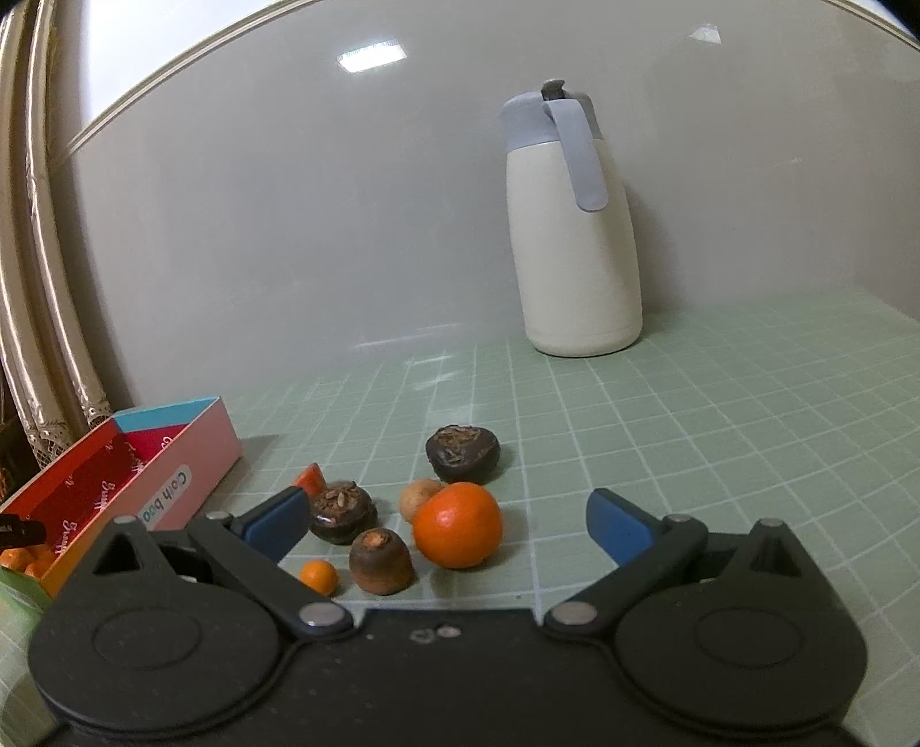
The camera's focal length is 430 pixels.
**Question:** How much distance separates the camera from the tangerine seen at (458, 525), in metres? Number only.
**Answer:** 0.180

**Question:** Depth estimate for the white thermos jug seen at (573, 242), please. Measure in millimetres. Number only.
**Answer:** 363

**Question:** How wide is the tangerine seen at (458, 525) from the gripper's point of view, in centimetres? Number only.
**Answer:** 4.2

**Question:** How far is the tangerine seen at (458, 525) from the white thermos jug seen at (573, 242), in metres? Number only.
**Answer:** 0.288

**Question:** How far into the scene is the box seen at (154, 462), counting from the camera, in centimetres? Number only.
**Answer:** 24.3

